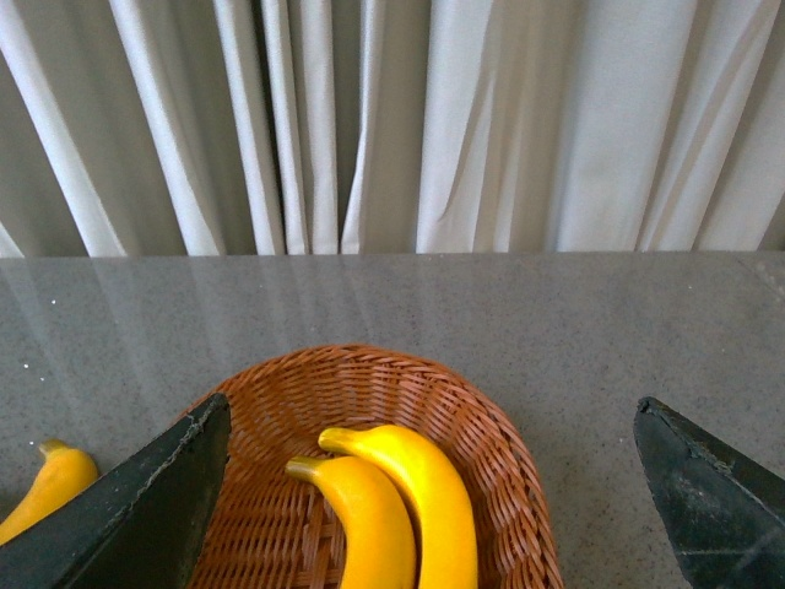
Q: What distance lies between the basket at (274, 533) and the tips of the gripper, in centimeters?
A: 26.6
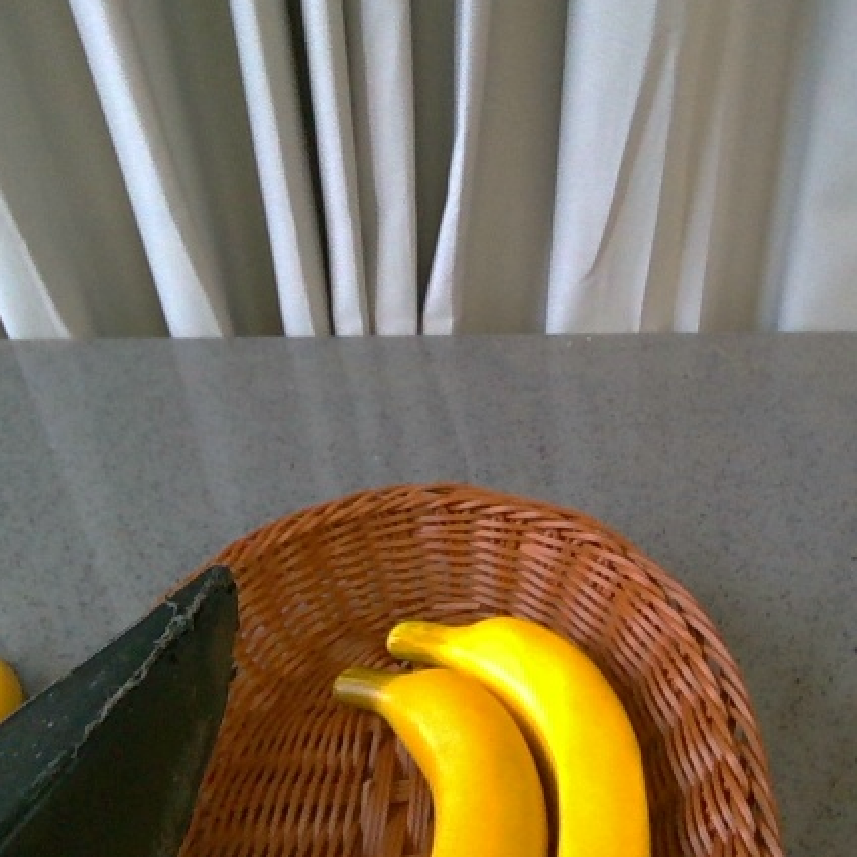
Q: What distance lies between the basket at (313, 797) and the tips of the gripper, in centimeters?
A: 26.5
